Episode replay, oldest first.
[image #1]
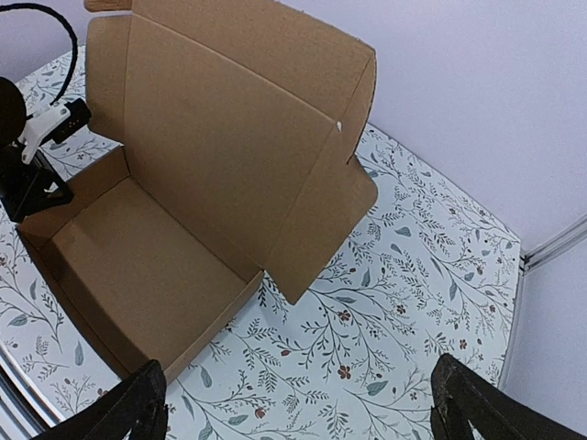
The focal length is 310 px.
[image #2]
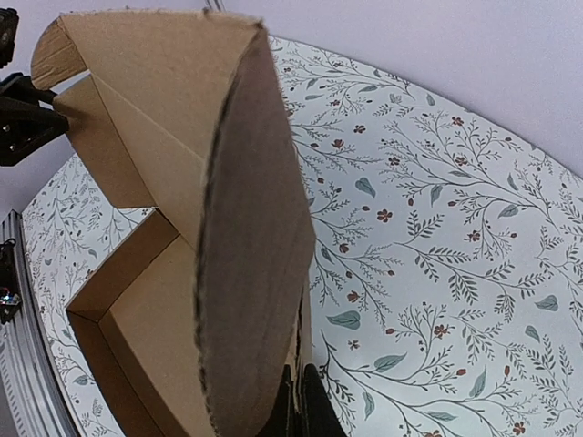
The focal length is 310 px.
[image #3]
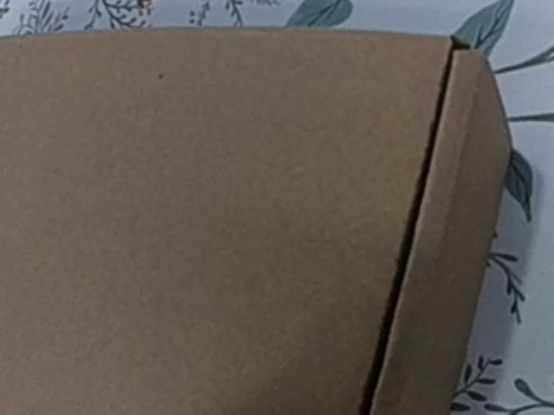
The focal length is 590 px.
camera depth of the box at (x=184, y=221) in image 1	39.2 cm
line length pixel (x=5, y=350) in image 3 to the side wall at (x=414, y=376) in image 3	11.3 cm
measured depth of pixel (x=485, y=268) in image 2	28.5 cm
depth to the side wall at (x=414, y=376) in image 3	10.4 cm
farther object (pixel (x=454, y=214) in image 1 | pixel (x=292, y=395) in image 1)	Pixel (x=454, y=214) in image 1
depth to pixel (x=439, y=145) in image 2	37.5 cm
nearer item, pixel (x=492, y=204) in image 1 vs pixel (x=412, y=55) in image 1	Pixel (x=412, y=55) in image 1
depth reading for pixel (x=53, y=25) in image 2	15.7 cm
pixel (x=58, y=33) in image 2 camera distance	16.2 cm
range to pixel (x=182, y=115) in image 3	13.5 cm
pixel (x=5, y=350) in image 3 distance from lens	15.1 cm
